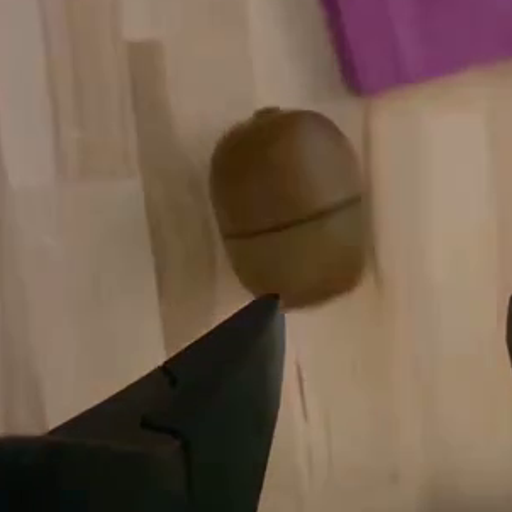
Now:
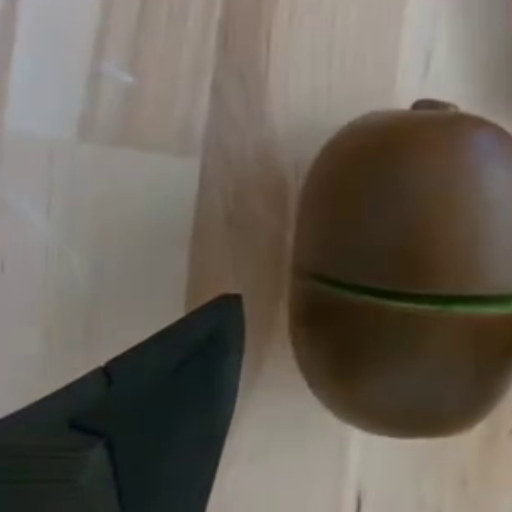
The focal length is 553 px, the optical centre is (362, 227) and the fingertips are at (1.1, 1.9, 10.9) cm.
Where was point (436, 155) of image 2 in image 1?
[281, 142]
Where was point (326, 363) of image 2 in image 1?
[255, 281]
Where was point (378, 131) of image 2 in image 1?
[242, 135]
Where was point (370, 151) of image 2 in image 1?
[241, 147]
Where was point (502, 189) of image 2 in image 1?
[323, 153]
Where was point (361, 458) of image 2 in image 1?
[290, 332]
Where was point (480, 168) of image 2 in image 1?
[305, 146]
